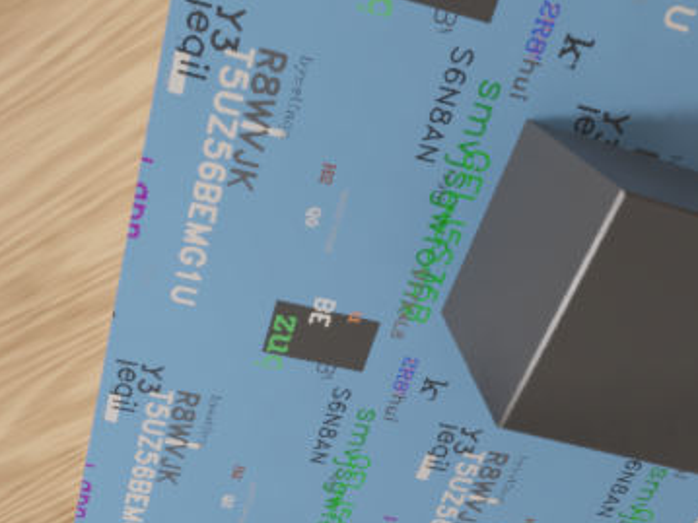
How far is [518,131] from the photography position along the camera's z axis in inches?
5.44

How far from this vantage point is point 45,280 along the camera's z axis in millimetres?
160

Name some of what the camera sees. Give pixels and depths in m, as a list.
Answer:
- book (376, 191): 0.139 m
- cube (636, 302): 0.110 m

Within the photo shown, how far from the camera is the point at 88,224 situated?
0.156 m

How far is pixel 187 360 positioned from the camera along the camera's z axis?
148 millimetres

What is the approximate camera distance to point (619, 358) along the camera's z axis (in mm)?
113
